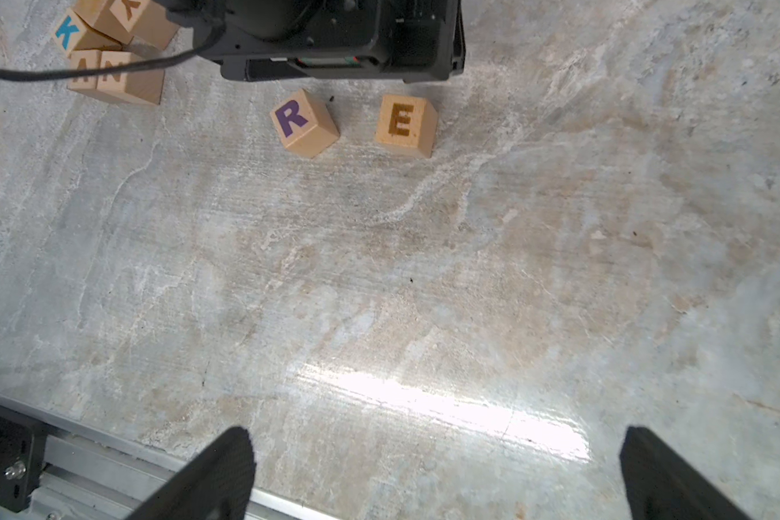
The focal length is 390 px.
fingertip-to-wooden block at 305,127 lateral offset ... left by 3.7 in
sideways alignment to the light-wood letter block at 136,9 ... left by 9.5 in
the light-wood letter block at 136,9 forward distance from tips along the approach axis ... 10.8 in
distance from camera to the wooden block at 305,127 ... 10.1 in
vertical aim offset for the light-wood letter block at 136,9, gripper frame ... up by 3.7 in
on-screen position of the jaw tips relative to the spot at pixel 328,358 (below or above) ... below
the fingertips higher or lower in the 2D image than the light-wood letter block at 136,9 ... lower
